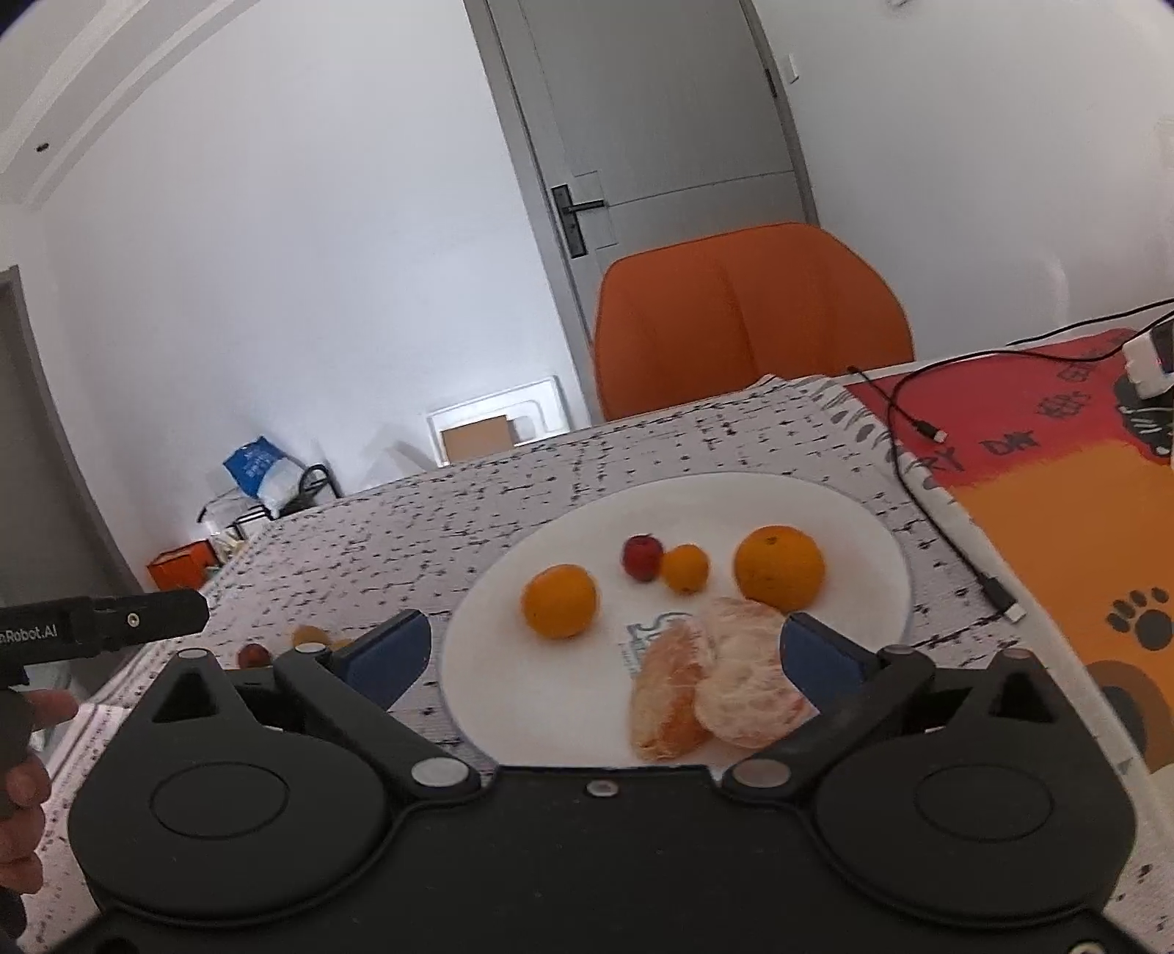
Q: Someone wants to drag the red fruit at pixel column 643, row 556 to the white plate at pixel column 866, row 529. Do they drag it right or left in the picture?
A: right
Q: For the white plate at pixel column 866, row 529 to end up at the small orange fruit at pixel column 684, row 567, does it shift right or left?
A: left
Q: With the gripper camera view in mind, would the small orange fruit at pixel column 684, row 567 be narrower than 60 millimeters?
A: yes
